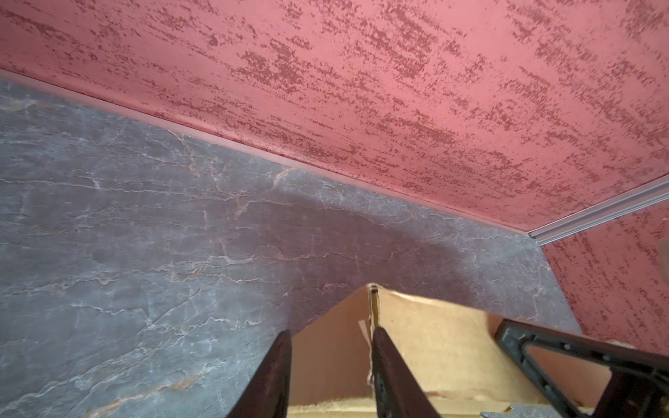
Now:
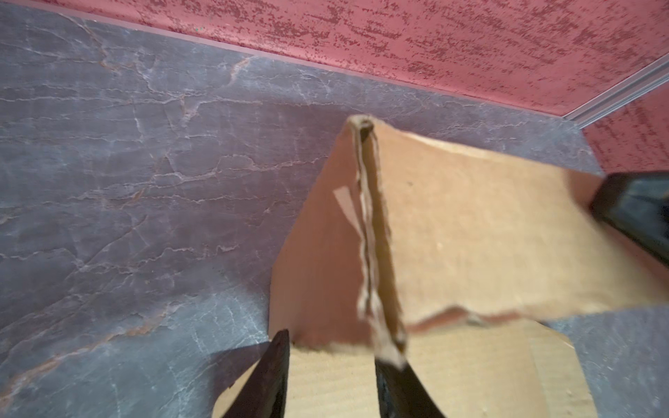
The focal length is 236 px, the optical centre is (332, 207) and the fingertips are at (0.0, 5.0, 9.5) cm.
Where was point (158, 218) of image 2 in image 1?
[207, 292]
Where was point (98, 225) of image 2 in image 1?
[166, 293]
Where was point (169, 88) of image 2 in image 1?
[230, 189]
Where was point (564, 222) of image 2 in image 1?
[474, 344]
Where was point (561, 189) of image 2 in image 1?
[476, 324]
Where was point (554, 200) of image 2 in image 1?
[470, 330]
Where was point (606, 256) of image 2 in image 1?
[498, 368]
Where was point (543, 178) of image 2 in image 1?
[464, 316]
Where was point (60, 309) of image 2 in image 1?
[130, 359]
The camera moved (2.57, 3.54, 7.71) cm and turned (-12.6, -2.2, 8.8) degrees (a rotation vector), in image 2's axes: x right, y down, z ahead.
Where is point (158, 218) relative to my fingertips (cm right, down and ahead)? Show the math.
In image 1: (207, 292)
Lens distortion: small
Without the rotation = (207, 292) rotated by (12.6, 2.2, -8.8) degrees = (235, 252)
Parallax in x = 235 - 158 = 77 px
Pixels from centre = 235 - 332 = -97 px
Depth = (focal length · move right - pixels from centre · move ahead) / parallax = (236 · 2.57 - (-97) · 7.71) / 77 = (606.52 - (-747.87)) / 77 = 1354.39 / 77 = 17.6 cm
Right of the camera = (x - centre x) · depth / focal length = (158 - 332) · 17.6 / 236 = -13.0 cm
Down from the camera = (y - centre y) · depth / focal length = (218 - 207) · 17.6 / 236 = 0.8 cm
From the fingertips = (right, down, depth) - fingertips = (-13.0, 0.8, 17.6) - (0.0, 5.0, 9.5) = (-13.0, -4.2, 8.1) cm
Would closing now pinch that exact spot? no
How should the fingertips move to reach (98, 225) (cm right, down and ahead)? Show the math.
In image 1: (166, 293)
Lens distortion: small
Without the rotation = (166, 293) rotated by (12.6, 2.2, -8.8) degrees = (199, 258)
Parallax in x = 199 - 98 = 101 px
Pixels from centre = 199 - 332 = -133 px
Depth = (focal length · move right - pixels from centre · move ahead) / parallax = (236 · 2.57 - (-133) · 7.71) / 101 = (606.52 - (-1025.43)) / 101 = 1631.95 / 101 = 16.2 cm
Right of the camera = (x - centre x) · depth / focal length = (98 - 332) · 16.2 / 236 = -16.1 cm
Down from the camera = (y - centre y) · depth / focal length = (225 - 207) · 16.2 / 236 = 1.2 cm
From the fingertips = (right, down, depth) - fingertips = (-16.1, 1.2, 16.2) - (0.0, 5.0, 9.5) = (-16.1, -3.8, 6.7) cm
Would closing now pinch that exact spot? no
